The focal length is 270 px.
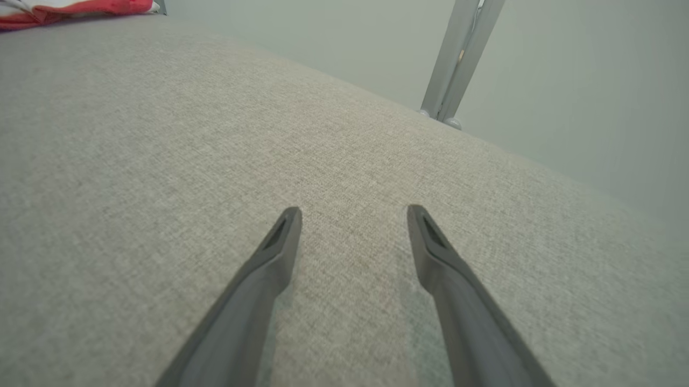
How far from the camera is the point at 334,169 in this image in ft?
0.505

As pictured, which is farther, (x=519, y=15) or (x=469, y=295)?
(x=519, y=15)

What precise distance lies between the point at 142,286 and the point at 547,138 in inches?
22.94

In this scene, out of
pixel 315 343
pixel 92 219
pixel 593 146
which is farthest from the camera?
pixel 593 146

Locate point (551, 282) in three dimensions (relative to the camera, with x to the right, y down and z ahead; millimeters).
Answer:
(95, 41, 119)

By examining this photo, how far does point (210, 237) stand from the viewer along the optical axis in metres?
0.110

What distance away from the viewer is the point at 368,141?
185mm

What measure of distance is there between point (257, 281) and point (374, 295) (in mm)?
48

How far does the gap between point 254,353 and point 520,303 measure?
0.105m

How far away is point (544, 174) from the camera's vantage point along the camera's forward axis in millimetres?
203

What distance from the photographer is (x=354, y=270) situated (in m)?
0.109

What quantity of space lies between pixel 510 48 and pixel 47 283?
22.87 inches

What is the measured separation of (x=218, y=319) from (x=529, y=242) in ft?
0.478

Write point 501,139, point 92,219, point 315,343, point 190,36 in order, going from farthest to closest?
point 501,139 > point 190,36 > point 92,219 > point 315,343

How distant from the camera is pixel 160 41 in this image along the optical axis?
28.4 centimetres

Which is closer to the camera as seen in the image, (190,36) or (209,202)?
(209,202)

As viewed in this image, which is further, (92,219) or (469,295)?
(92,219)

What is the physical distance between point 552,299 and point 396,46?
0.535 metres

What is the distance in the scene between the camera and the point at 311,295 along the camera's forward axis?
9.9 centimetres

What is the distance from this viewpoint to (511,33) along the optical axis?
1.378ft

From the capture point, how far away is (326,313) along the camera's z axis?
0.310ft

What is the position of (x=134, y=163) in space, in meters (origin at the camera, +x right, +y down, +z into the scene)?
(-0.109, -0.016, 0.136)

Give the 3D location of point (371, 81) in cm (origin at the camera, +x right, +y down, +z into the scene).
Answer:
(6.2, -25.2, 59.5)
